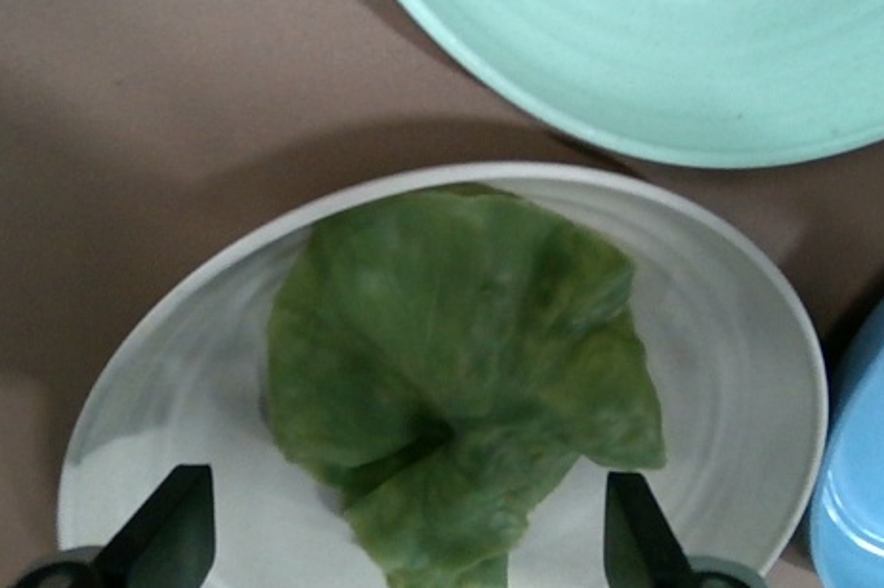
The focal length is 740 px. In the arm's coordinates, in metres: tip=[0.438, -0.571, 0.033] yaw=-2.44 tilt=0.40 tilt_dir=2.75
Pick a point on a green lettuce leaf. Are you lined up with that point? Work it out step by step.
Green lettuce leaf: pixel (451, 378)
Going straight down, the gripper lands at: (397, 447)
Gap right in the image ~ 0.012 m
Gap up in the image ~ 0.027 m
Image right, in the arm's axes = (cos(yaw), sin(yaw)) = (cos(-2.44), sin(-2.44)) = (-0.764, -0.645)
Image up, in the arm's axes = (-sin(yaw), cos(yaw)) = (0.645, -0.764)
Move = gap right * image right + gap up * image up = 0.012 * (-0.764, -0.645) + 0.027 * (0.645, -0.764) = (0.008, -0.028) m
Target = tip + move = (0.438, -0.571) + (0.008, -0.028) = (0.446, -0.599) m
Distance to move = sqrt(0.008**2 + (-0.028)**2) = 0.029 m
Lined up (within 0.02 m)? 0.029 >= 0.02, so no
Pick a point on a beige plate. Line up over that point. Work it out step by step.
Beige plate: pixel (720, 342)
Going straight down, the gripper lands at: (397, 447)
Gap right in the image ~ 0.091 m
Gap up in the image ~ 0.012 m
Image right, in the arm's axes = (cos(yaw), sin(yaw)) = (cos(-2.44), sin(-2.44)) = (-0.764, -0.645)
Image up, in the arm's axes = (-sin(yaw), cos(yaw)) = (0.645, -0.764)
Move = gap right * image right + gap up * image up = 0.091 * (-0.764, -0.645) + 0.012 * (0.645, -0.764) = (-0.062, -0.068) m
Target = tip + move = (0.438, -0.571) + (-0.062, -0.068) = (0.376, -0.639) m
Distance to move = sqrt((-0.062)**2 + (-0.068)**2) = 0.092 m
Lined up before the move (within 0.02 m)? 0.092 >= 0.02, so no
